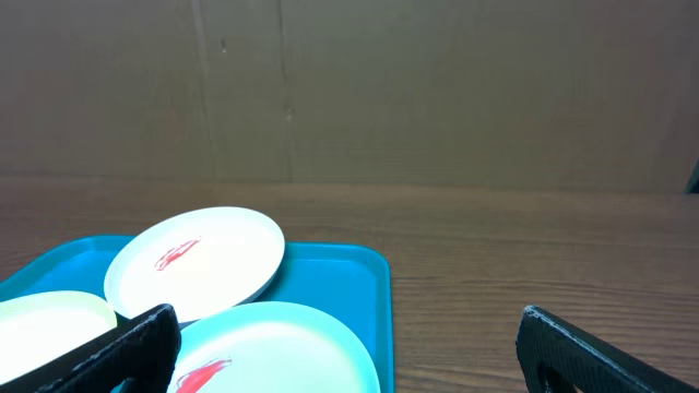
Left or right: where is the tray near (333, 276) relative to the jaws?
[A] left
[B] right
[A] left
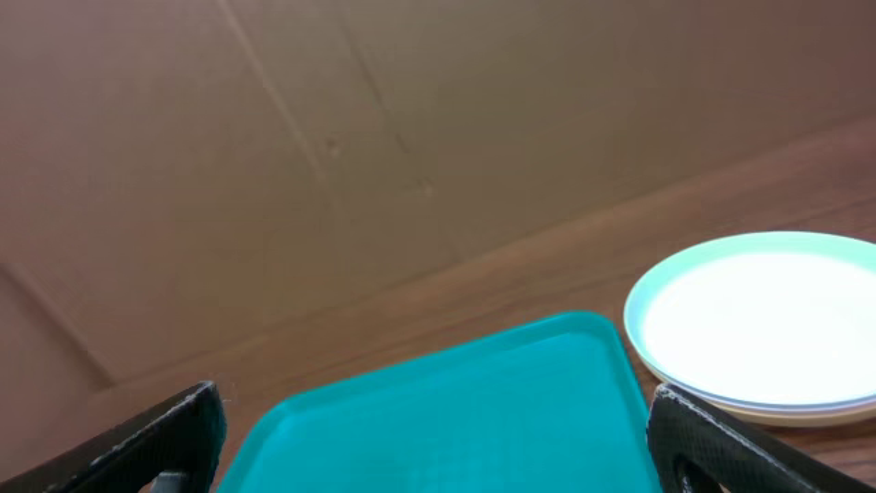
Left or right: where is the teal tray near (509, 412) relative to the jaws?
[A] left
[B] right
[B] right
